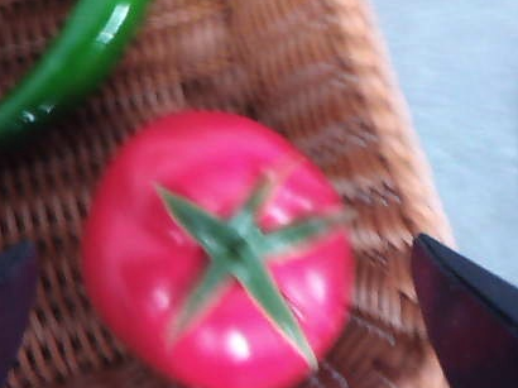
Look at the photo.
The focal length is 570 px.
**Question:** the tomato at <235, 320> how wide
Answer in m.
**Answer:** About 0.080 meters.

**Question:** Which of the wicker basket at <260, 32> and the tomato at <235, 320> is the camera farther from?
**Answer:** It's the wicker basket.

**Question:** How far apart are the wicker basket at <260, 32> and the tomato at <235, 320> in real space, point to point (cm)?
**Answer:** Roughly 11.0 centimeters.

